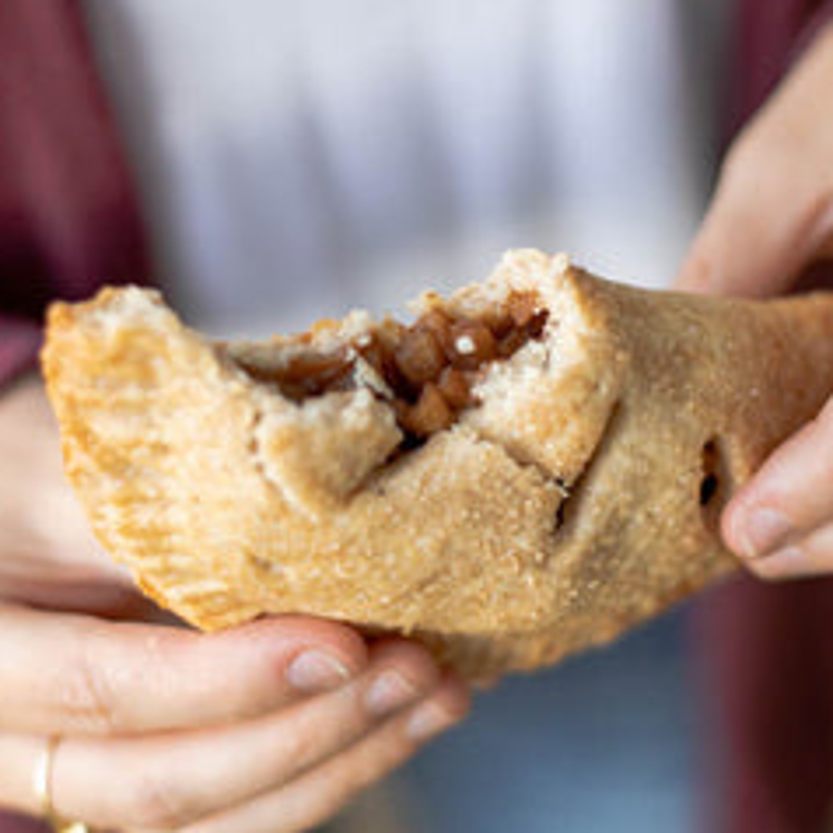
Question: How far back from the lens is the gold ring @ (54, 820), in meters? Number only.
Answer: 0.361

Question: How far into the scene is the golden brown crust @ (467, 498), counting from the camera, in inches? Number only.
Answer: 12.3

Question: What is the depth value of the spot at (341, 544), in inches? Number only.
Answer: 12.1

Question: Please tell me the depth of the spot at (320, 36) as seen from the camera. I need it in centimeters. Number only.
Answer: 43.3

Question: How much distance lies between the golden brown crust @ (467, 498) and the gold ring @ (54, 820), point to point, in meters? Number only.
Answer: 0.108

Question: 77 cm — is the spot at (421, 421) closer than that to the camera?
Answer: Yes.

